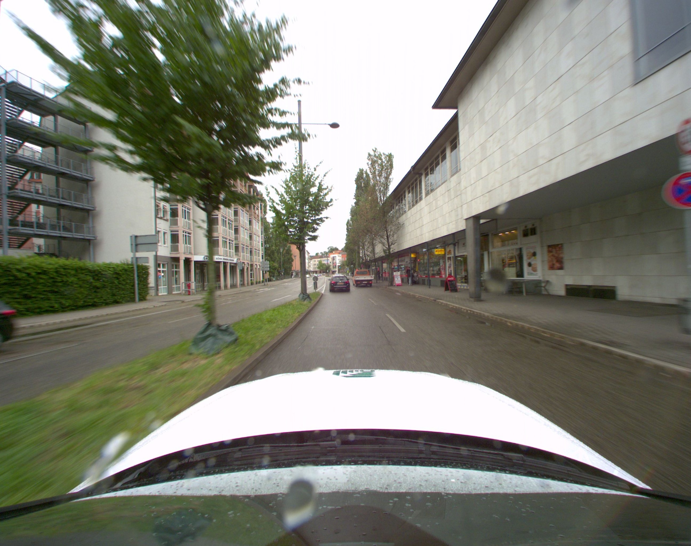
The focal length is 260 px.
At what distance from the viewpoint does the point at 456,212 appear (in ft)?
52.9

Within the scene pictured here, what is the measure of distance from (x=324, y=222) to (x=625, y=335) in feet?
37.7

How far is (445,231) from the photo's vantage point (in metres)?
17.6

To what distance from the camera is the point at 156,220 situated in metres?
25.5

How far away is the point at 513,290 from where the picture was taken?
1461cm

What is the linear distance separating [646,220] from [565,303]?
3554 millimetres

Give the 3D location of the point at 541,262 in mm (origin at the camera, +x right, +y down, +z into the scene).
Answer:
(9531, -462, 12885)

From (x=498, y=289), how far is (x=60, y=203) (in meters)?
36.2

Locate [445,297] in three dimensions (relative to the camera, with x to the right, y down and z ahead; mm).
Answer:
(5220, 1403, 14213)

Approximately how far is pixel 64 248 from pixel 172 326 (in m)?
31.8

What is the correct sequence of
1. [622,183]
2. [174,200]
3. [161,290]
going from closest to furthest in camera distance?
1. [174,200]
2. [622,183]
3. [161,290]

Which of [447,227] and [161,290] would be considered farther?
[161,290]

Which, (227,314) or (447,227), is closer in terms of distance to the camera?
(227,314)

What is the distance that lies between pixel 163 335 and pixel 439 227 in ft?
55.4

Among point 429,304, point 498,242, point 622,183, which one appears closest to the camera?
point 622,183

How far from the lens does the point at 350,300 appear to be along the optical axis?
584 inches

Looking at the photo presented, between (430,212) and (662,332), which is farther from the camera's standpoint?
(430,212)

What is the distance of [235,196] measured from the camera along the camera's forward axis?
4.89 metres

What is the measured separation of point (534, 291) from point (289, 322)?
1231 cm

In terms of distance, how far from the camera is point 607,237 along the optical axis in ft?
32.2

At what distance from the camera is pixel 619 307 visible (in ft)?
25.5

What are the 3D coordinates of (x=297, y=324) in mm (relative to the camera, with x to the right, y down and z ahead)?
(-1593, 1569, 7837)

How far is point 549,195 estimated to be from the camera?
8890 millimetres
